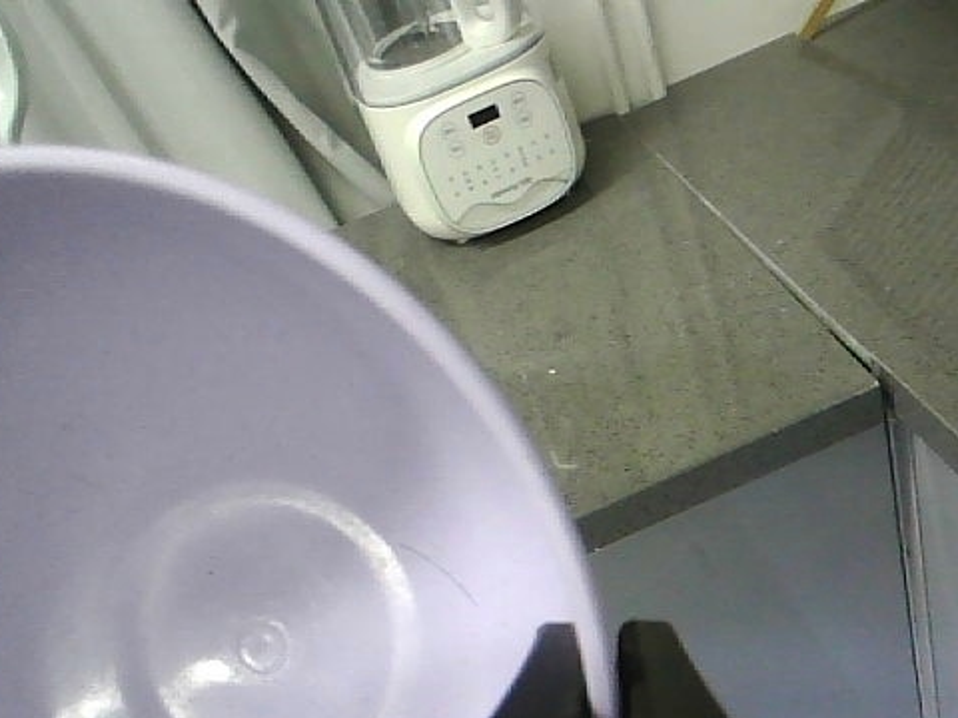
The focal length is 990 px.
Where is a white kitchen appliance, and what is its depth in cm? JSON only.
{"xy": [460, 94], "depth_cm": 92.6}
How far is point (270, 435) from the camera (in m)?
0.159
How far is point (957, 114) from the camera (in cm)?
95.3
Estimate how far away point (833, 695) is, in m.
0.950
